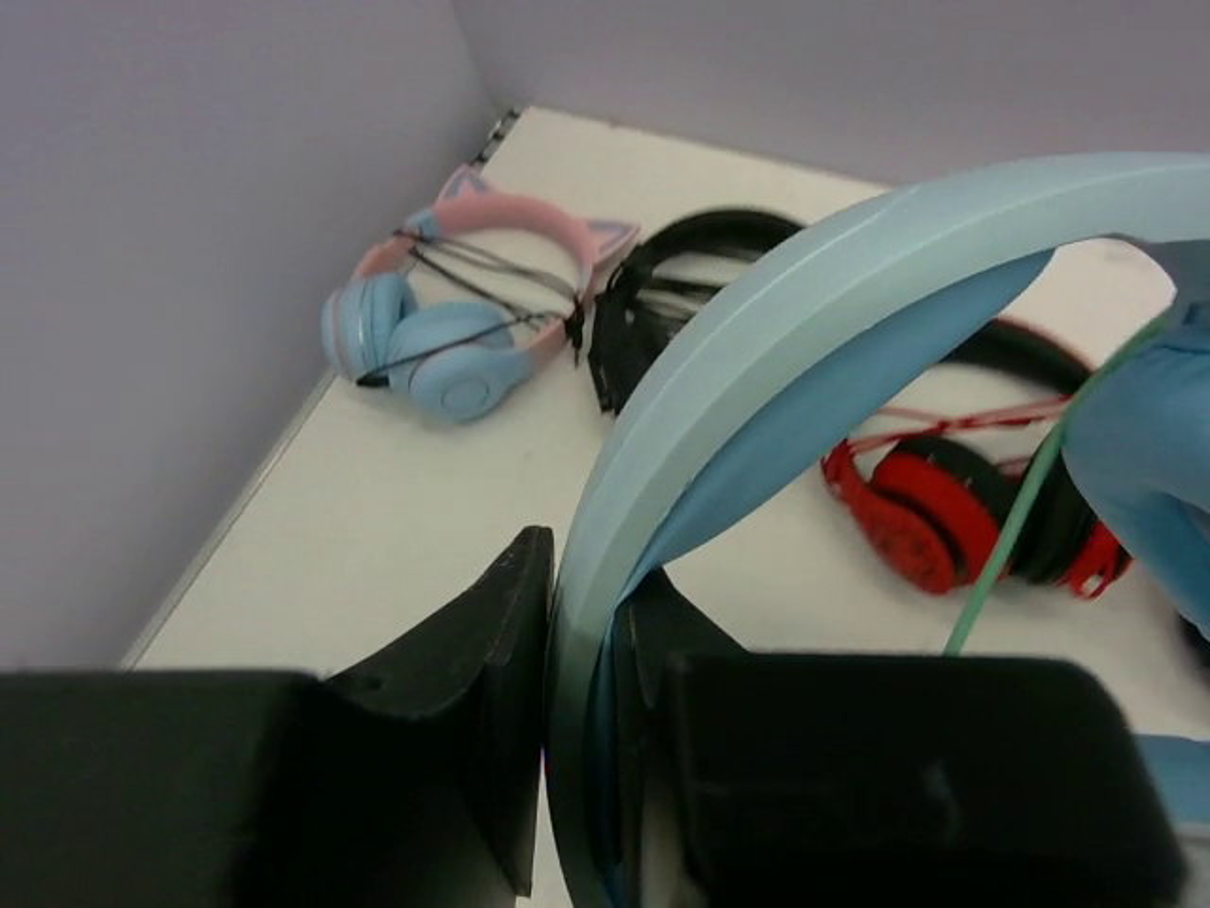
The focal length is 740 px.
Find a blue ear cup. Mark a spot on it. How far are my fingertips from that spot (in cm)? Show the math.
Where the fingertips would meet: pixel (580, 545), depth: about 14.9 cm
Blue ear cup: pixel (460, 383), depth: about 47.7 cm
Forward = object depth - fingertip depth = 47.7 - 14.9 = 32.8 cm
Right of the fingertips: about -9.1 cm
Down from the fingertips: about -6.8 cm
Straight-line distance = sqrt(forward^2 + right^2 + down^2) = sqrt(32.8^2 + (-9.1)^2 + (-6.8)^2) = 34.7 cm
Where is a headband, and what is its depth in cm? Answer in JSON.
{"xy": [876, 292], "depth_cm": 8.7}
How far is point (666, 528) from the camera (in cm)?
10.6
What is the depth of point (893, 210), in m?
0.091
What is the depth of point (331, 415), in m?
0.553
